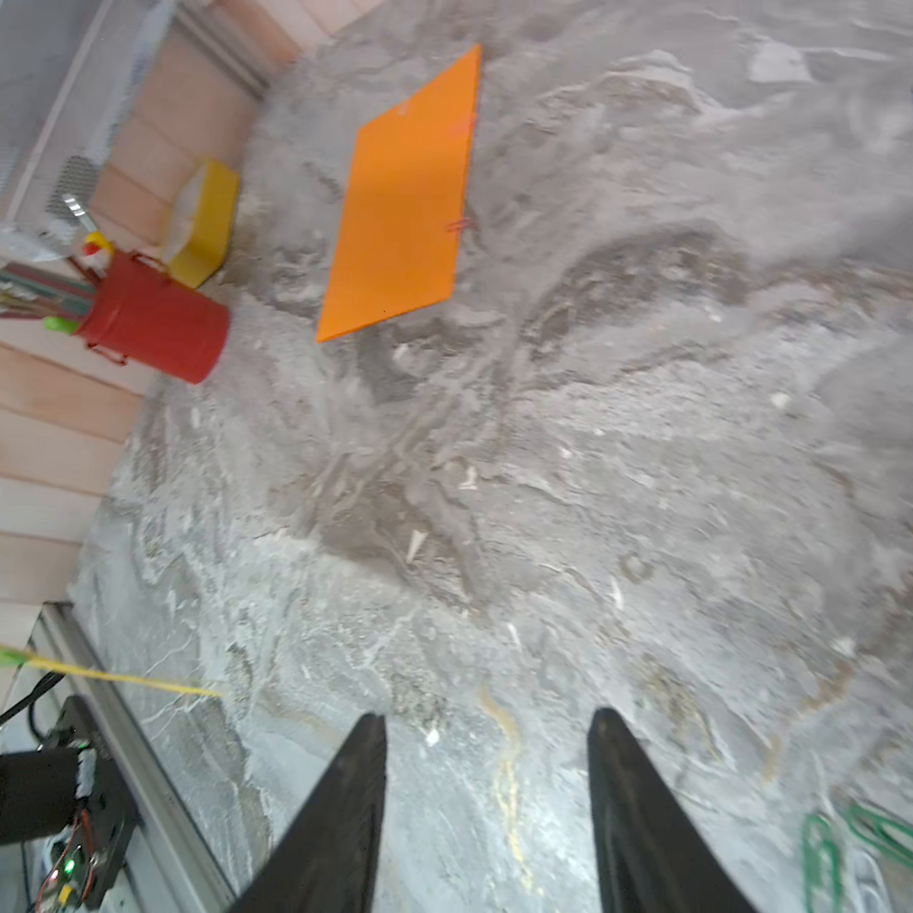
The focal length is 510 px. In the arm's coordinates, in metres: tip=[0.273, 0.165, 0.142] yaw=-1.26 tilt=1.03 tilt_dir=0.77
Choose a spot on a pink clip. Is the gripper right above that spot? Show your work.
Pink clip: pixel (461, 225)
Spot straight below the gripper: (698, 716)
Error right in the image ~ -0.115 m
Error up in the image ~ 0.288 m
Image right, in the arm's axes = (cos(yaw), sin(yaw)) = (cos(-1.26), sin(-1.26)) = (0.306, -0.952)
Image up, in the arm's axes = (-sin(yaw), cos(yaw)) = (0.952, 0.306)
Move = error right * image right + error up * image up = -0.115 * (0.306, -0.952) + 0.288 * (0.952, 0.306) = (0.239, 0.198) m
Target = tip + move = (0.273, 0.165) + (0.239, 0.198) = (0.512, 0.363) m
Distance to move = sqrt(0.239**2 + 0.198**2) = 0.310 m
Lined up (within 0.02 m)? 0.310 >= 0.02, so no
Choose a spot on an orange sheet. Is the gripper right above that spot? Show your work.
Orange sheet: pixel (398, 197)
Spot straight below the gripper: (698, 716)
Error right in the image ~ -0.183 m
Error up in the image ~ 0.356 m
Image right, in the arm's axes = (cos(yaw), sin(yaw)) = (cos(-1.26), sin(-1.26)) = (0.306, -0.952)
Image up, in the arm's axes = (-sin(yaw), cos(yaw)) = (0.952, 0.306)
Move = error right * image right + error up * image up = -0.183 * (0.306, -0.952) + 0.356 * (0.952, 0.306) = (0.283, 0.283) m
Target = tip + move = (0.273, 0.165) + (0.283, 0.283) = (0.556, 0.448) m
Distance to move = sqrt(0.283**2 + 0.283**2) = 0.400 m
Lined up (within 0.02 m)? 0.400 >= 0.02, so no
